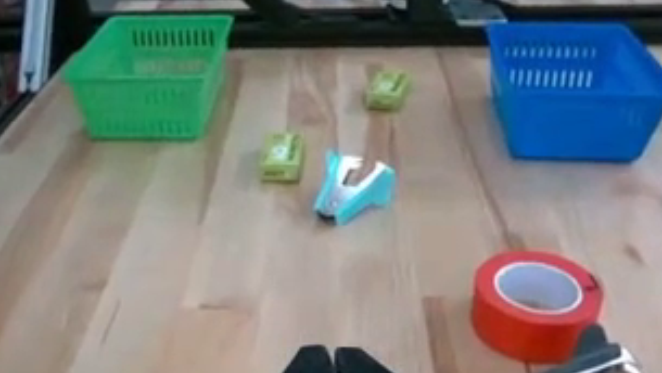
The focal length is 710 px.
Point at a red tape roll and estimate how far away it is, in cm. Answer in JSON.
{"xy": [539, 298], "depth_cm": 35.5}
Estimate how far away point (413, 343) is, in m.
0.358
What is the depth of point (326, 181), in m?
0.461
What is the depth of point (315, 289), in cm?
39.5
